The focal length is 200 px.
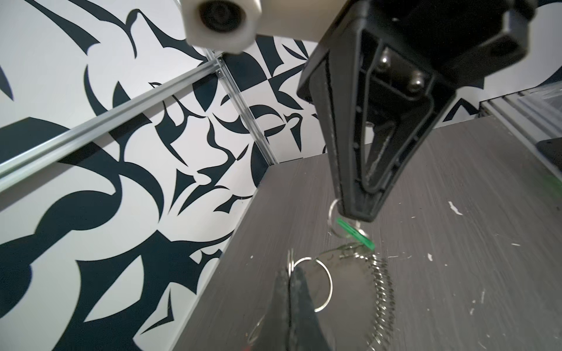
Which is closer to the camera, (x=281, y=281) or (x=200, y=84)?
(x=281, y=281)

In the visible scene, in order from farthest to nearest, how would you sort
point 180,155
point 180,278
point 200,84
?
point 200,84
point 180,155
point 180,278

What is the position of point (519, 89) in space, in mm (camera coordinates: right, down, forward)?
(617, -195, 520)

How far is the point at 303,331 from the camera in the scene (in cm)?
5.8

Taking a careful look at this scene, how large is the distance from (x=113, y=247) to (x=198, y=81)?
1.602 feet

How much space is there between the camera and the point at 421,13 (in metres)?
0.08

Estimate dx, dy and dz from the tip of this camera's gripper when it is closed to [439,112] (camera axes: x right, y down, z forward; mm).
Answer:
(77, -77, 5)

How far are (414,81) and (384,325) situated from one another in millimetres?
339

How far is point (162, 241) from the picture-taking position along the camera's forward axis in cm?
47.2

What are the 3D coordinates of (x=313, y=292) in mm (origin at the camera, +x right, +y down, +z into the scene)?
(10, 44, 74)

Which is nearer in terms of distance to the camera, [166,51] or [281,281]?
[281,281]

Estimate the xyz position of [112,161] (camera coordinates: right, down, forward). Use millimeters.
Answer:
(-373, -13, 415)

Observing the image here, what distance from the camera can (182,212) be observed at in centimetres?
52.8

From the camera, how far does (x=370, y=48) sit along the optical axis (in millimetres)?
87

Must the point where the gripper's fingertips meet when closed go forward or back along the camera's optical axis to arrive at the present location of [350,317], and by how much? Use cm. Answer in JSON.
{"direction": "forward", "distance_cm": 22.5}

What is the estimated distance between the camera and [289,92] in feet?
2.31

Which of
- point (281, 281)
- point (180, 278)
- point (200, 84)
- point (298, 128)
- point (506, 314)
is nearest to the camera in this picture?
point (281, 281)

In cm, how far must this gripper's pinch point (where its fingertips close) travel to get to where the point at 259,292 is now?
39.4

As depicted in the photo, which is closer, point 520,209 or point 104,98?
point 520,209

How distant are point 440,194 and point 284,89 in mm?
541

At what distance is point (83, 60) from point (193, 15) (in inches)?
20.15

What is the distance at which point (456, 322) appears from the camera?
0.27 meters

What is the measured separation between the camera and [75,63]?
0.38m

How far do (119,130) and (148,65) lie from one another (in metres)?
0.19

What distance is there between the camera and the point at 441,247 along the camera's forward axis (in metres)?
0.34

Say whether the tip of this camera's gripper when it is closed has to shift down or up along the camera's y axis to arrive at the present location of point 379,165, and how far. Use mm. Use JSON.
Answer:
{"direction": "up", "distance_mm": 52}

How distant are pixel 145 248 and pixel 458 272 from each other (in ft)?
1.97
